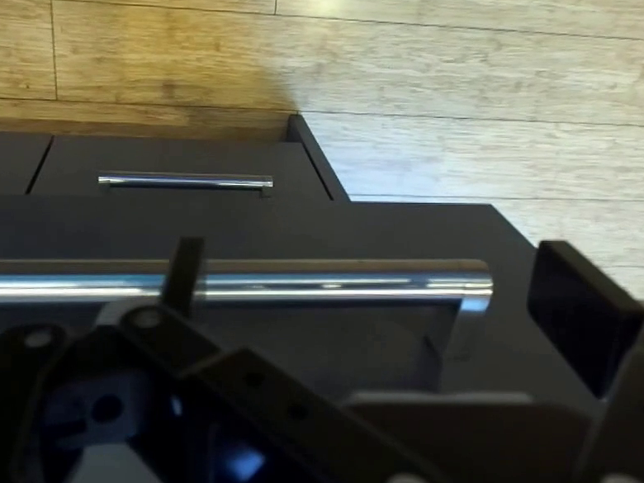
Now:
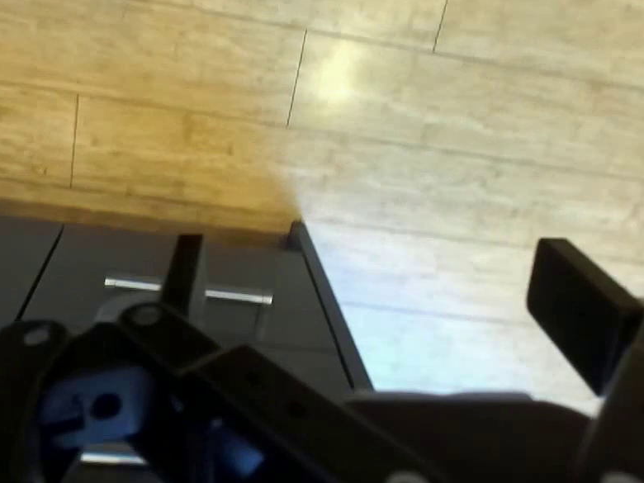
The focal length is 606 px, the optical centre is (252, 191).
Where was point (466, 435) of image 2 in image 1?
on the gripper
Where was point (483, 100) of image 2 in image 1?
out of view
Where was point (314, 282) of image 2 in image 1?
[315, 170]
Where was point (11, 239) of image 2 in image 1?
[0, 154]
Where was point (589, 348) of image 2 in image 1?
on the gripper
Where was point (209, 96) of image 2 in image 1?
out of view
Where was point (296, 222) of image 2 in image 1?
[294, 115]
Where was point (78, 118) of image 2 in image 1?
[55, 25]
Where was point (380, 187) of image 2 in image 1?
[377, 71]
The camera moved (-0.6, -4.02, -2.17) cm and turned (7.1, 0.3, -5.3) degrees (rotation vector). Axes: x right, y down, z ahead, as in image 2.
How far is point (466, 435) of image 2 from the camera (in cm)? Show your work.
Same point in image 1: it moves with the camera, so can't triangulate
Estimated depth ≈ 8.8 cm
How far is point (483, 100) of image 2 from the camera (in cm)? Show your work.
Same point in image 1: out of view, so can't triangulate
Estimated depth ≈ 86.8 cm
